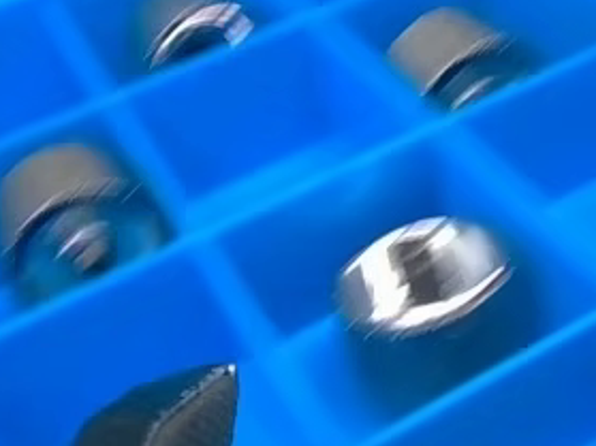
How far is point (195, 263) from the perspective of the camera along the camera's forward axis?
0.492 feet

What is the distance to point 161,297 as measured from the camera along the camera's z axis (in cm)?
15.0

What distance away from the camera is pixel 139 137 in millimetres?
183

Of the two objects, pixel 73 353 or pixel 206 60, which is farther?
pixel 206 60

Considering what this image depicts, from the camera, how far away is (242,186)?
0.206 metres

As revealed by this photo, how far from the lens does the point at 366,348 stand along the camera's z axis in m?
0.144

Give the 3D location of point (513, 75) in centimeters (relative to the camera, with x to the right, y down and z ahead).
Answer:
(4.8, -3.2, 18.3)

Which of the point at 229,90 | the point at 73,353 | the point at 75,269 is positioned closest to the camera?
the point at 73,353

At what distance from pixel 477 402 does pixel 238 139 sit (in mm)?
103

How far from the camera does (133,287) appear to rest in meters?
0.148

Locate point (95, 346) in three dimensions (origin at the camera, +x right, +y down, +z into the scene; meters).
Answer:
(-0.035, 0.022, 0.150)

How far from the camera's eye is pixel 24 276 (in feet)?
0.569

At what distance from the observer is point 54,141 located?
0.617 feet

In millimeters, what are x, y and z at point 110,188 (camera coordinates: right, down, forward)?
(-37, -6, 174)

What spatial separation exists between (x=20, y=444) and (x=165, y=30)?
110 millimetres

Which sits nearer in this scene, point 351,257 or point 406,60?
point 351,257

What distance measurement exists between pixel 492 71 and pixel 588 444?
84 millimetres

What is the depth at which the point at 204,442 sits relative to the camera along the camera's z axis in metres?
0.088

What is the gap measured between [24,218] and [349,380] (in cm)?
7.2

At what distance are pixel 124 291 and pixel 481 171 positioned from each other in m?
0.067

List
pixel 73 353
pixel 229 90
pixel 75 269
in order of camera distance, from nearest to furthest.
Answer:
pixel 73 353, pixel 75 269, pixel 229 90
